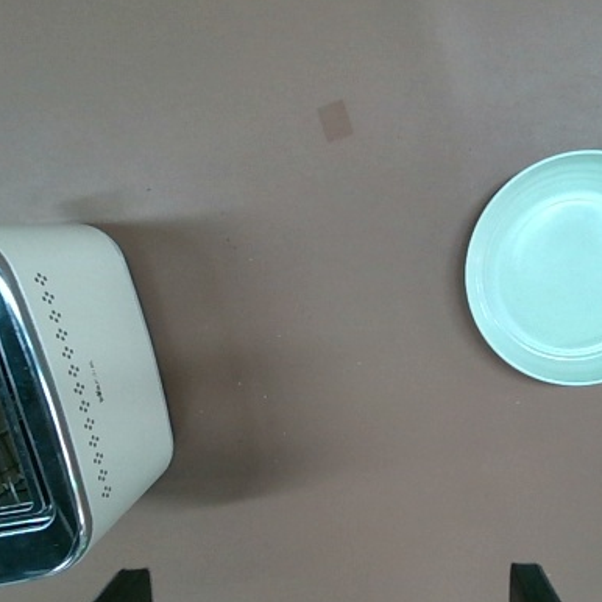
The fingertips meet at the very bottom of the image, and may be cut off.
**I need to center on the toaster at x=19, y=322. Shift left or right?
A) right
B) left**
B

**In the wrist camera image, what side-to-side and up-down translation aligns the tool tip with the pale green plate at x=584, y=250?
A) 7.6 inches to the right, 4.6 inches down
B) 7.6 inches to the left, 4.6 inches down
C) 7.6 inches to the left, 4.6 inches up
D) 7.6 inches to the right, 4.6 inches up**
D

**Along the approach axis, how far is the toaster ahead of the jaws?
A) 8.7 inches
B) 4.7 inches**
A

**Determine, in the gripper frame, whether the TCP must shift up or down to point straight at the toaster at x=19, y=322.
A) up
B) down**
A

